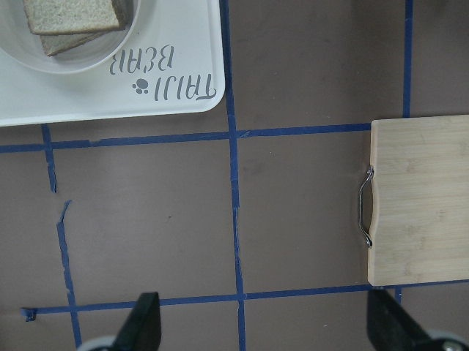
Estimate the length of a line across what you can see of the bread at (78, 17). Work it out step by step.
Actual span ≈ 10.8 cm
Endpoints: (28, 17), (124, 17)
Span in pixels = 124 - 28 = 96 px
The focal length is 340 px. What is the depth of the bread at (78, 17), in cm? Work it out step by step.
Distance = focal length · actual span / span in pixels = 340 · 10.8 / 96 = 38.3 cm
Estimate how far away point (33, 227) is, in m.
0.466
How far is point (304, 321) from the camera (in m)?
0.516
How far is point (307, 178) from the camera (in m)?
0.474
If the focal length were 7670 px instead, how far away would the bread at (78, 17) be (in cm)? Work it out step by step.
Distance = focal length · actual span / span in pixels = 7670 · 10.8 / 96 = 862.9 cm
